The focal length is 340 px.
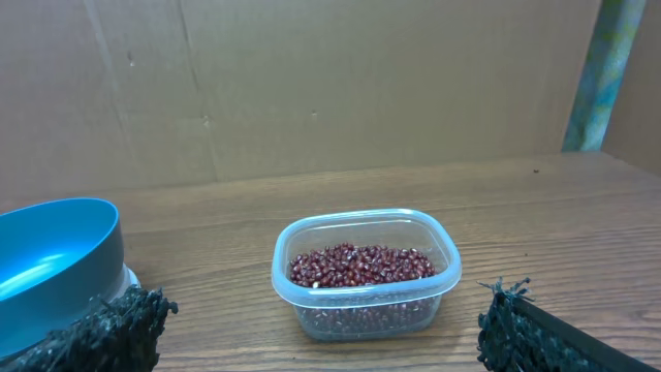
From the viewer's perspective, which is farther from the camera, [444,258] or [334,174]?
[334,174]

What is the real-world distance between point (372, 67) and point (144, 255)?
1.472 ft

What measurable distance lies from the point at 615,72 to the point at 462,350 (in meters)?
0.599

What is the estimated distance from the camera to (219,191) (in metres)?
0.597

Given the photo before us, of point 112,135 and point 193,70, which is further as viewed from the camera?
point 112,135

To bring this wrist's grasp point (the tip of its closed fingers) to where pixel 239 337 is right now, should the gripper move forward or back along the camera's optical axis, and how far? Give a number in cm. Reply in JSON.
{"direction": "forward", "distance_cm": 21.4}

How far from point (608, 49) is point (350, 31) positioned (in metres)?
0.444

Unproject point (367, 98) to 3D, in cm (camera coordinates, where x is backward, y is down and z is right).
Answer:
(-58.6, -15.0, 6.9)

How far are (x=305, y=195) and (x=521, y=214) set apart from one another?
319 millimetres

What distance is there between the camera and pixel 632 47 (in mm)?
559

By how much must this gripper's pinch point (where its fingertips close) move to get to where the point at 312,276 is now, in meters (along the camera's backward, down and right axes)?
(-0.200, 0.046, -0.013)

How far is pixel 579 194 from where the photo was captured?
493 mm

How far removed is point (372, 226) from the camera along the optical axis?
1.151 ft

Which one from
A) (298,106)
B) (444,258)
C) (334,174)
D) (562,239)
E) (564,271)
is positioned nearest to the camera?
(444,258)

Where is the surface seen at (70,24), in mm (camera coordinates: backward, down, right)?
(-519, -251, -402)

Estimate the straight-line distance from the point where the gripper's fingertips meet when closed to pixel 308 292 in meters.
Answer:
0.167

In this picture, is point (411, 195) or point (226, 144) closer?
point (411, 195)

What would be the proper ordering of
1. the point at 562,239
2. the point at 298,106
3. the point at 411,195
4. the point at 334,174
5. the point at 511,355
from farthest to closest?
the point at 334,174 > the point at 298,106 > the point at 411,195 > the point at 562,239 > the point at 511,355

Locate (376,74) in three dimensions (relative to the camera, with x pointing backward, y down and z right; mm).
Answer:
(-571, -187, 83)

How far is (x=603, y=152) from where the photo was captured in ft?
2.061

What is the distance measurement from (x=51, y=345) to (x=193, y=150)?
1.932 feet

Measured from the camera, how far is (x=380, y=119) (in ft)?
1.975

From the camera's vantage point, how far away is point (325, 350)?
28.9 cm

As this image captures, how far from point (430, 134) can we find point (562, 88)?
24.5 centimetres

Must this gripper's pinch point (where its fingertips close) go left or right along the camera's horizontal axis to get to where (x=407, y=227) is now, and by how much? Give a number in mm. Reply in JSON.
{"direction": "right", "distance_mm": 83}

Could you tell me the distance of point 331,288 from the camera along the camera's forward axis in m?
0.257

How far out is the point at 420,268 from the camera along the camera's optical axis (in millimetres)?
311
